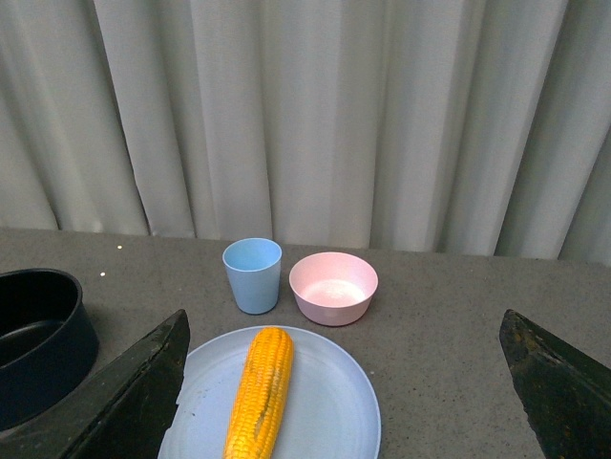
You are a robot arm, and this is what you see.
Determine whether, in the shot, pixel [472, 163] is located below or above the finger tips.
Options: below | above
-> above
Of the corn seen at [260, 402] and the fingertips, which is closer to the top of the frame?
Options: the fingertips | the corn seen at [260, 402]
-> the fingertips
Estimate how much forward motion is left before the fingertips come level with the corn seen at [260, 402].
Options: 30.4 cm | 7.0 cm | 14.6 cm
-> 14.6 cm
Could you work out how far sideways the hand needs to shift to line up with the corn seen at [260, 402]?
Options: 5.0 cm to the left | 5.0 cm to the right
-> 5.0 cm to the left
